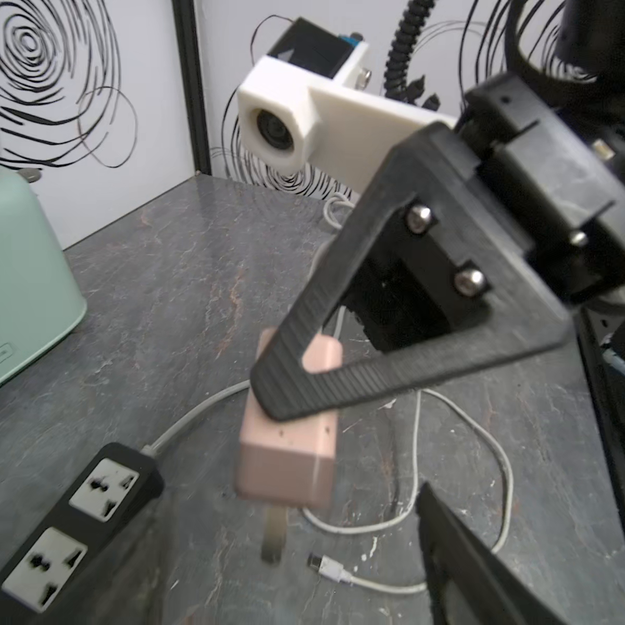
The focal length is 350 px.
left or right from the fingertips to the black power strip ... left
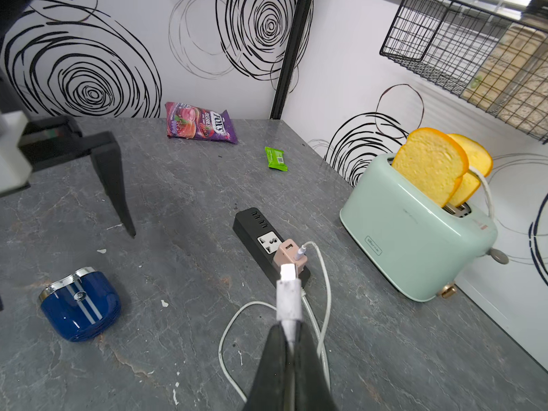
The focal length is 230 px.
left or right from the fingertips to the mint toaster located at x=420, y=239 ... right
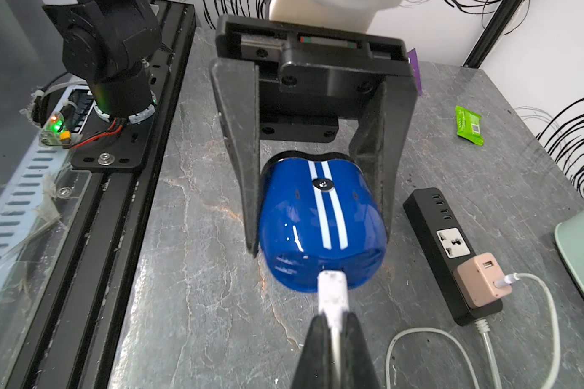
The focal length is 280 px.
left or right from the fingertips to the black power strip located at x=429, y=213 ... right
